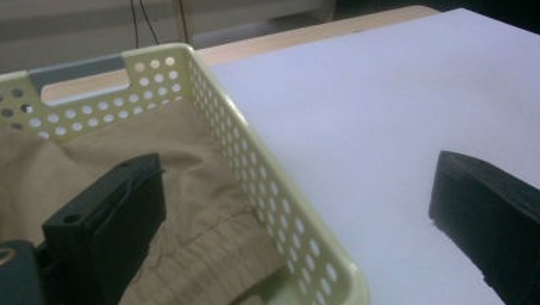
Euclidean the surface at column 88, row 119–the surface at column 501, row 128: 457 mm
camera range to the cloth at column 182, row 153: 256 mm
